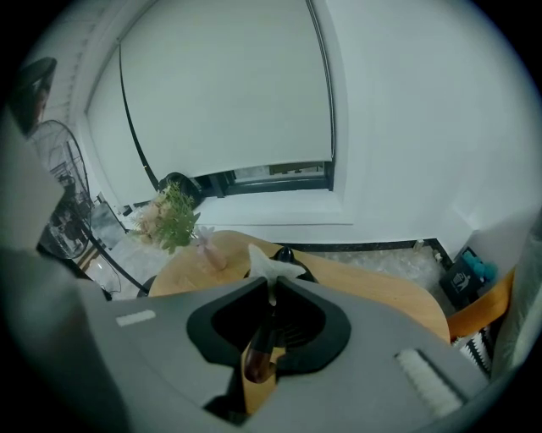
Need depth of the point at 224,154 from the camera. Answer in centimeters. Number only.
79
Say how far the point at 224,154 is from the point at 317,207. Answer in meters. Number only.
0.71
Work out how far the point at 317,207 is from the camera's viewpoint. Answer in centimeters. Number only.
76
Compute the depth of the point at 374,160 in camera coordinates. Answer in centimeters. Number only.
47
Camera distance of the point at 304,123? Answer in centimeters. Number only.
60
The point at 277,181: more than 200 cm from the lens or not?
No
